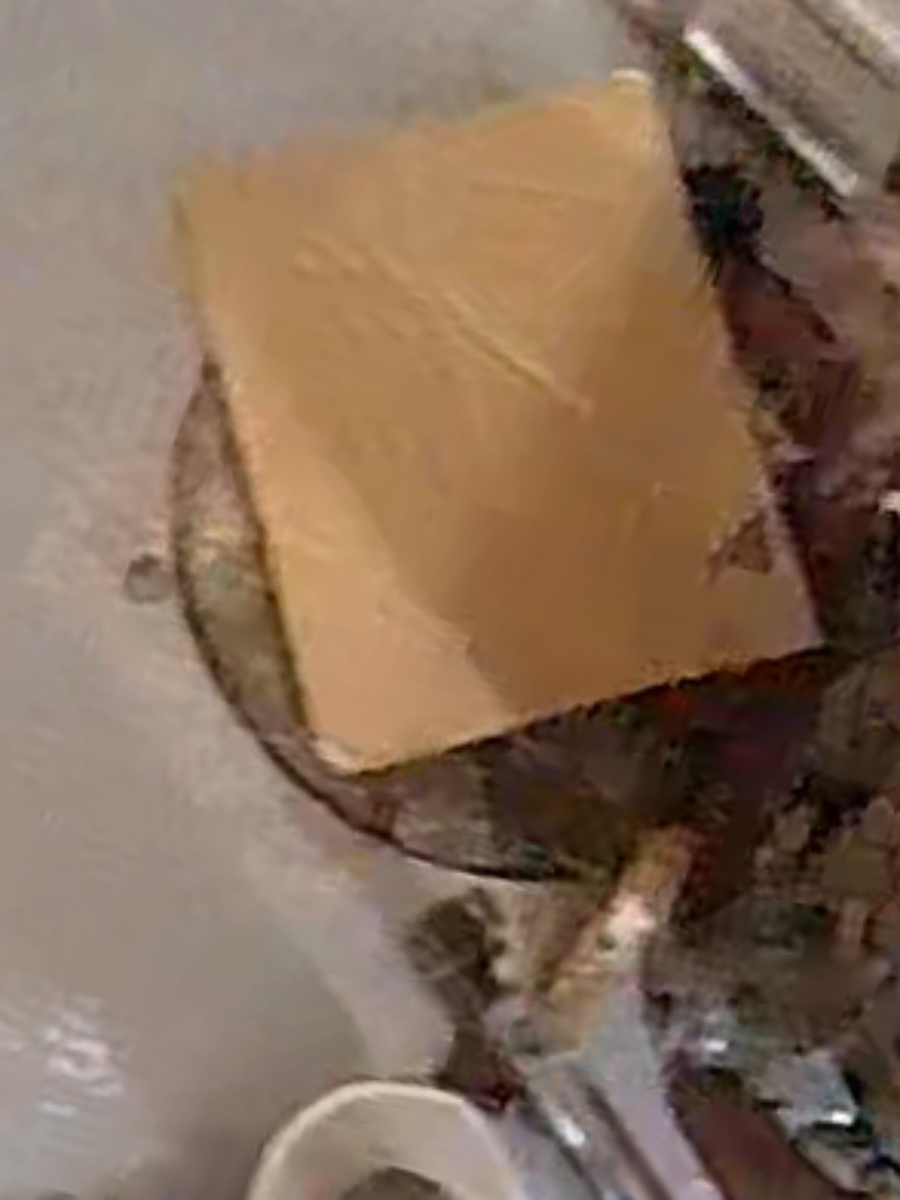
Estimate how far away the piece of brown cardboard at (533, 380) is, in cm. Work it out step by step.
Edges: (407, 126), (569, 712)
Physical size ≈ 16.3 cm
Size in the image = √((569 - 407)² + (712 - 126)²) = 608 px
Focal length ≈ 1990 px
Depth = focal length × physical size / size in the image = 1990 × 16.3 / 608 = 53.4 cm
